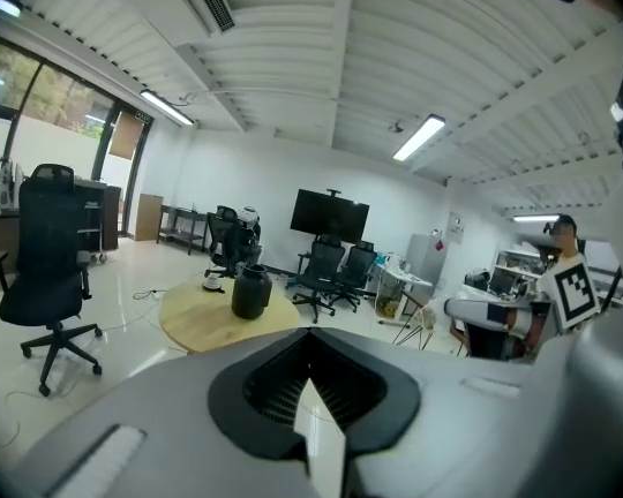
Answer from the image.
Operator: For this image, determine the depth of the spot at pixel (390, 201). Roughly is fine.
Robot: The spot at pixel (390, 201) sits about 3.2 meters away.
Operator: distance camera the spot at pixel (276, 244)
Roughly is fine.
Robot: Estimated at 3.4 meters.
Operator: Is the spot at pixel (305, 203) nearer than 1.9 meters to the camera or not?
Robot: No
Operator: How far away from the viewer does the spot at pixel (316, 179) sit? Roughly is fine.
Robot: That's 3.2 meters.
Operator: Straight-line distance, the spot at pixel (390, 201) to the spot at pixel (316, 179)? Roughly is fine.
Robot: That's roughly 1.5 meters.
